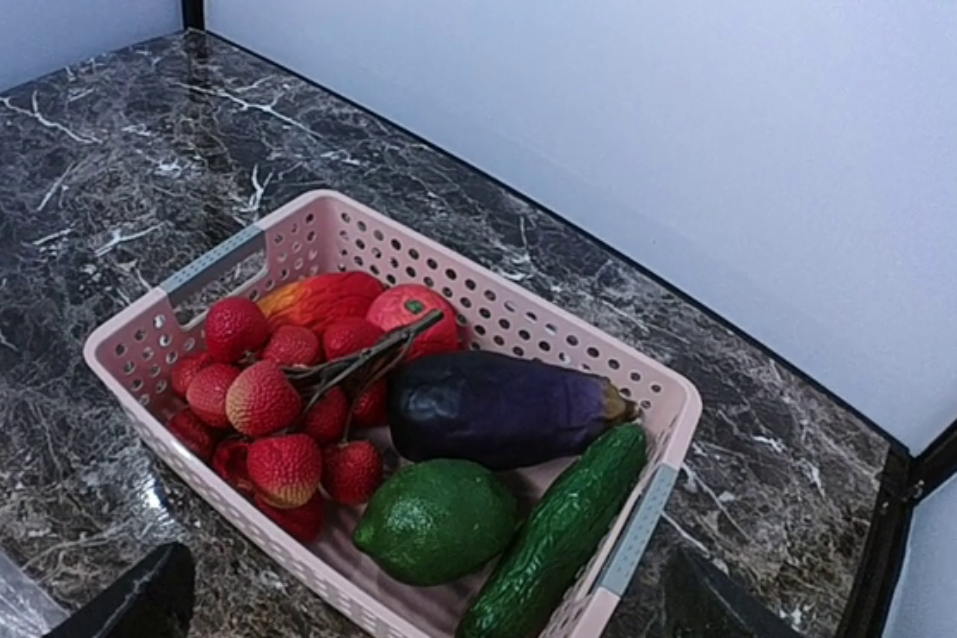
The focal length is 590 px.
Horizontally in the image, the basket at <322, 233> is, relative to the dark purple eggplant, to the left.
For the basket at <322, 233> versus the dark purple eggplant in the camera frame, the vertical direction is up.
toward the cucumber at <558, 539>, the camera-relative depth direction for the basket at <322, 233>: closer
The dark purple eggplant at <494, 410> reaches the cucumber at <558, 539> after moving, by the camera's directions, 30 mm right, 62 mm down and 33 mm back.
